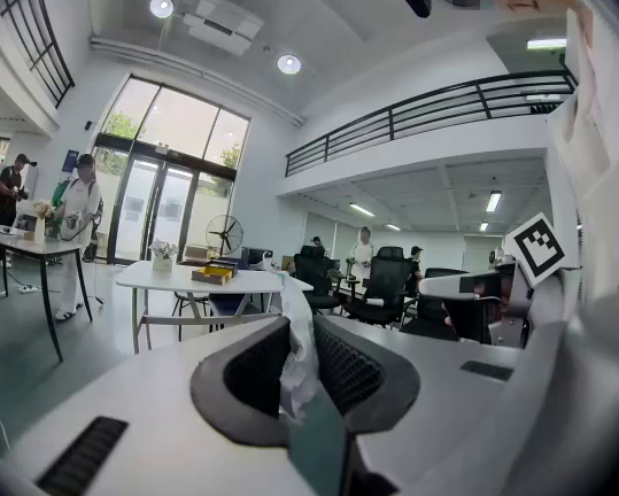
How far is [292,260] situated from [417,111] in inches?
155.39

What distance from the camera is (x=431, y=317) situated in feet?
4.28

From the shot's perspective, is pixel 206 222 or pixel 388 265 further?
pixel 206 222

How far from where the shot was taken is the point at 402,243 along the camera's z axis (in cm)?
552.3

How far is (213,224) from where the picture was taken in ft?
10.38

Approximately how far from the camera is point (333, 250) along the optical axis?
5.45 m

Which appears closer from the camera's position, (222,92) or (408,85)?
(408,85)

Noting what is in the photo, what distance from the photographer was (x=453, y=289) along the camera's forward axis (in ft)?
0.55

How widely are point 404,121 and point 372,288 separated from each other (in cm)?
237.7

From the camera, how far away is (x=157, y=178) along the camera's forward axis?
7.764 ft

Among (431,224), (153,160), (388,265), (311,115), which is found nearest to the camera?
(388,265)

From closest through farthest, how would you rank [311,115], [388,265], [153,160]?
[388,265] < [153,160] < [311,115]

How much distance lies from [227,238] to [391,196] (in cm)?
335.3

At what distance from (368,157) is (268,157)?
244.4 centimetres

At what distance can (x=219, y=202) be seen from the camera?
3269 millimetres

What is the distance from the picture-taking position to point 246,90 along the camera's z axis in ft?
8.70

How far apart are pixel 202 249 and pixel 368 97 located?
13.564 ft

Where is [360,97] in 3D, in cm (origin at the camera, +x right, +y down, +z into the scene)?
(100.2, -282.7, 251.5)

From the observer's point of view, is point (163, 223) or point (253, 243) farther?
point (253, 243)

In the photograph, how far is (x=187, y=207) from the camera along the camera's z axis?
2.82 meters

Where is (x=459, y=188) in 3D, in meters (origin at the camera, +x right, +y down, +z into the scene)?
(2.387, -0.872, 2.157)

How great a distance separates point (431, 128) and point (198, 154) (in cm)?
408.6

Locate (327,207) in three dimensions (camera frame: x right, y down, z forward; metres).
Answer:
(0.557, -1.219, 5.069)
